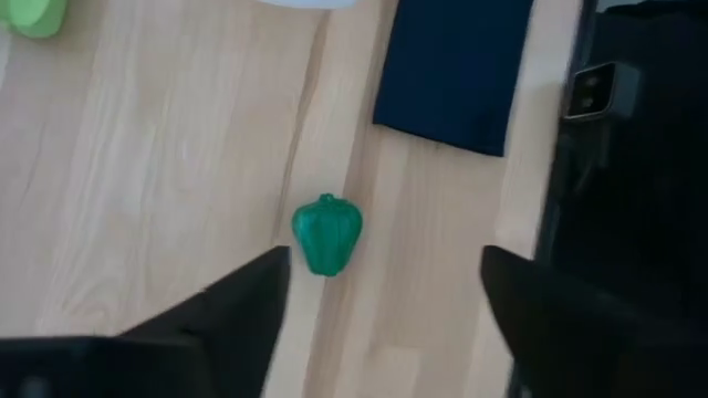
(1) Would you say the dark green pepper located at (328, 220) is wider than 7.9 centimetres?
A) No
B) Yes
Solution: A)
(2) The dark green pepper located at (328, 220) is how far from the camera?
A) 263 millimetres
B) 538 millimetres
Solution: A)
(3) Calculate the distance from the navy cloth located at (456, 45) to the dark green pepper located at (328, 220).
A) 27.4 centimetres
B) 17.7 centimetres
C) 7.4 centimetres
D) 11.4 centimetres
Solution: B)
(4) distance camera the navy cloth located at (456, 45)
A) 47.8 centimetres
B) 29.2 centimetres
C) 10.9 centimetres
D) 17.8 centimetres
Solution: B)
